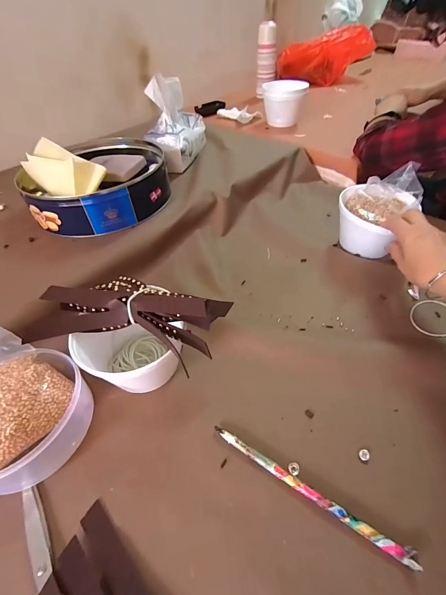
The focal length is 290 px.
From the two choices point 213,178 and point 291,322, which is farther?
point 213,178

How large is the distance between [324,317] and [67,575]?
389 mm

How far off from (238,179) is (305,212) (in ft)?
0.52

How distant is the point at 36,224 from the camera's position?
52.3 cm

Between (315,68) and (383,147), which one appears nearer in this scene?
(383,147)

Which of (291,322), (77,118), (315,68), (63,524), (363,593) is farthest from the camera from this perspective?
(315,68)

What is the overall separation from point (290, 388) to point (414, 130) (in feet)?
1.96

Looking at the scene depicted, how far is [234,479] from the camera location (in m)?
0.29

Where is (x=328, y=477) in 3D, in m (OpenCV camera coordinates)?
(0.105, 0.179, 0.290)

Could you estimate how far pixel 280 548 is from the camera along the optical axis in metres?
0.26

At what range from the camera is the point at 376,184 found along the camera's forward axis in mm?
457

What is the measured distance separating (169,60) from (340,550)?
121.0 cm

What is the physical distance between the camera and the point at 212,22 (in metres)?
0.91

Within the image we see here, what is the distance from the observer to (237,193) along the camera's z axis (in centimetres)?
59.7

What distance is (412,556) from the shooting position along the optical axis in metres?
0.24

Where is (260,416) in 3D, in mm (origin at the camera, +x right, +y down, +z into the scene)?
(43, 137, 335)

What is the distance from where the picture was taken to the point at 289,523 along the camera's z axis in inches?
10.39

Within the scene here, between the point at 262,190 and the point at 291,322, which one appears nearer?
the point at 291,322

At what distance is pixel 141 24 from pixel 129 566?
3.946 feet

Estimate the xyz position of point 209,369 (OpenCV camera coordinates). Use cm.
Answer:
(-1.8, 9.2, 37.0)

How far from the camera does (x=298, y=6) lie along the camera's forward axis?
135.3 cm

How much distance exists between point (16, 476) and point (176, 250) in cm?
37.3

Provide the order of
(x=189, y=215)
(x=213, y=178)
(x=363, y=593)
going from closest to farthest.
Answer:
(x=363, y=593) → (x=189, y=215) → (x=213, y=178)
